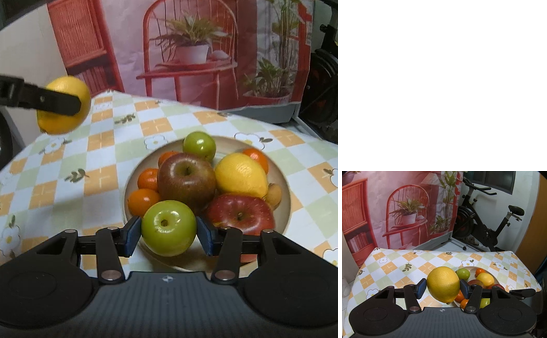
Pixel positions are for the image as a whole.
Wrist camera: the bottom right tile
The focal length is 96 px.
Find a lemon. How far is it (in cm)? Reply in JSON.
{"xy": [443, 285], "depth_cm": 12.9}
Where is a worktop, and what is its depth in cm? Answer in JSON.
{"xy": [395, 266], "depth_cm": 35.5}
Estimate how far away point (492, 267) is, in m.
0.41
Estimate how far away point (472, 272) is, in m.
0.36
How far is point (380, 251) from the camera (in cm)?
41.5
